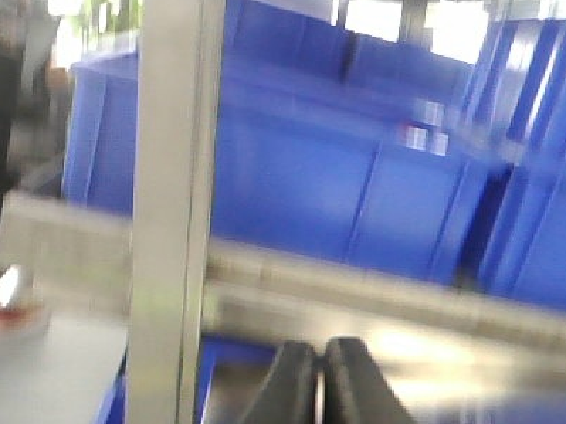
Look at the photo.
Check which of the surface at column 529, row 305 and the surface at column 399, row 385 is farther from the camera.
The surface at column 529, row 305

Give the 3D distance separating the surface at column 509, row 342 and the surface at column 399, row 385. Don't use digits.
One hundred twenty-five millimetres

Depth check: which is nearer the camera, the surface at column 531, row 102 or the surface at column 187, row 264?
The surface at column 187, row 264

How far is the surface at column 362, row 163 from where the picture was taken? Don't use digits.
Seven hundred nine millimetres

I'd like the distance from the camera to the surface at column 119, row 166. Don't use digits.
Seven hundred seven millimetres

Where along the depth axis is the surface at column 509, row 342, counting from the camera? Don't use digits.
Six hundred fifty-six millimetres

